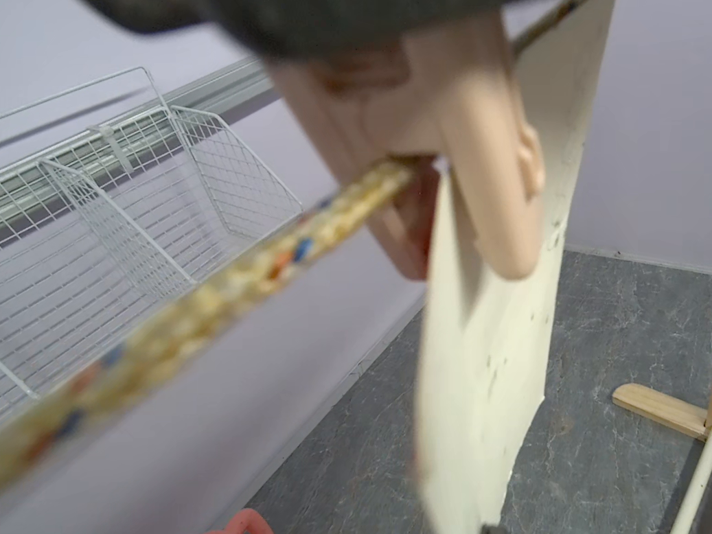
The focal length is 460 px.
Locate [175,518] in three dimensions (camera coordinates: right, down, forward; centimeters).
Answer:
(-19.9, 27.4, 58.7)

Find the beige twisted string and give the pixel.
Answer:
[124,359]

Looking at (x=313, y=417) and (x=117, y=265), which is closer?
(x=117, y=265)

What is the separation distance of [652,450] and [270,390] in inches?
18.48

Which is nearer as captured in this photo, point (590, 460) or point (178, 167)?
point (590, 460)

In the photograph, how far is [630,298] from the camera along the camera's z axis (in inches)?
23.17

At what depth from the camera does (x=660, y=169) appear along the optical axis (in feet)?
1.905

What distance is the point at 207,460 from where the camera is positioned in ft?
1.975

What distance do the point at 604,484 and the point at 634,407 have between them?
9.2 centimetres

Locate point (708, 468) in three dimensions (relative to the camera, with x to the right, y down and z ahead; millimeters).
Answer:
(329, 178, 363)

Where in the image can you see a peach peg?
(488, 173)

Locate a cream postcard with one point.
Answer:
(488, 345)

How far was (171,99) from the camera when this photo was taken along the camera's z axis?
1.657 feet

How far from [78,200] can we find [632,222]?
0.681m

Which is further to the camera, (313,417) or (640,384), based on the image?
(313,417)

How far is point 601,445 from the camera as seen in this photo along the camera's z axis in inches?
17.61

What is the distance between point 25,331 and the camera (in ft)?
1.588

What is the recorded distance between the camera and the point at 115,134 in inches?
18.89

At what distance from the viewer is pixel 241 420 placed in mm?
624

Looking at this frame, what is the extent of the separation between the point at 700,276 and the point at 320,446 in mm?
570
